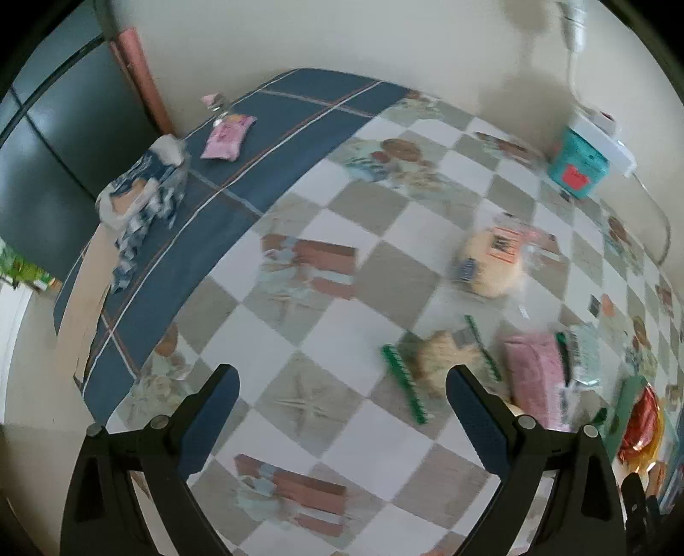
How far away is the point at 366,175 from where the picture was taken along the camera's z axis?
27.2 centimetres

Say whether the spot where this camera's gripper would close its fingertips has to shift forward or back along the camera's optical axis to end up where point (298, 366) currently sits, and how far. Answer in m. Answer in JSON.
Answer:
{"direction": "forward", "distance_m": 0.070}

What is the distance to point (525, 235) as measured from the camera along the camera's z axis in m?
0.18

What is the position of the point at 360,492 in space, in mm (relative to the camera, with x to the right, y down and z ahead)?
(15, 154, 161)

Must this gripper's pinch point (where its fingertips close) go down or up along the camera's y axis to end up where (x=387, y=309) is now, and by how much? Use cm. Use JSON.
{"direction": "up", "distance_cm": 2.3}

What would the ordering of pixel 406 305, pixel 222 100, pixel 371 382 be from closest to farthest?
pixel 371 382 → pixel 406 305 → pixel 222 100

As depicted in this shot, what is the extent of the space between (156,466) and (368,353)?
0.568 feet

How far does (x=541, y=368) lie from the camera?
6.10 inches

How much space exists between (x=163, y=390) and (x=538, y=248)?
415 millimetres

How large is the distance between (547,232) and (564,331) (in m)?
0.12

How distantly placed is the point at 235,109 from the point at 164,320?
1.275 ft

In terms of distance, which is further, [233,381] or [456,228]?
[456,228]

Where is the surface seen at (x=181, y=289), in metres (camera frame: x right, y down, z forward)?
(-0.160, -0.005, 0.230)

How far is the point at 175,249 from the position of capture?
0.25m

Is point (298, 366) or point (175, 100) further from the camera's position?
point (175, 100)

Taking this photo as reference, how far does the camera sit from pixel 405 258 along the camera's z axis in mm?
232

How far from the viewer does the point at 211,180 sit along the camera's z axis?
285 millimetres

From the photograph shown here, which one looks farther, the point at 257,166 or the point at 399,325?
the point at 257,166

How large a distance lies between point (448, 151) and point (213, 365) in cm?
36.3

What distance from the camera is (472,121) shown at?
12.50 inches

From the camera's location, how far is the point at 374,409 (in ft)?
0.61

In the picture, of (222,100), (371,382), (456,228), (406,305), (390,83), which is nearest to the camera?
(371,382)

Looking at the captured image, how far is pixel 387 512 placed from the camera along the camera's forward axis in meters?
0.15

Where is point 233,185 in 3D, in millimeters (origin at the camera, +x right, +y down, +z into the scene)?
(-130, -130, 278)

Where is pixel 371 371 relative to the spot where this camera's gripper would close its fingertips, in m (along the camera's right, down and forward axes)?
(0.024, 0.025, 0.067)

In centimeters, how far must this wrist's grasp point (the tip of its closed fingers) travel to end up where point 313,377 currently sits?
7.7

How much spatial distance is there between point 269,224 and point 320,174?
0.09 meters
